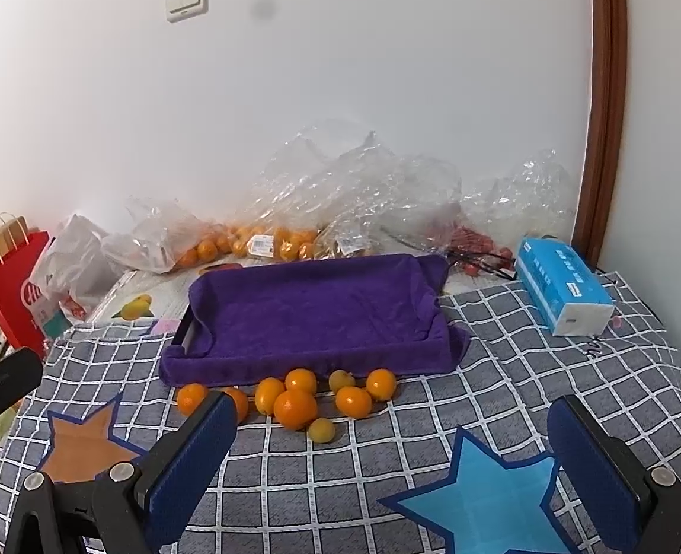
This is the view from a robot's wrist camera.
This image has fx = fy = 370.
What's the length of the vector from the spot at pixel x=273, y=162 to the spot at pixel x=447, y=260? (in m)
roughly 0.330 m
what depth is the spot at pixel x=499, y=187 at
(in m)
roughly 0.623 m
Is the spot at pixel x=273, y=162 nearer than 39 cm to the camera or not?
no
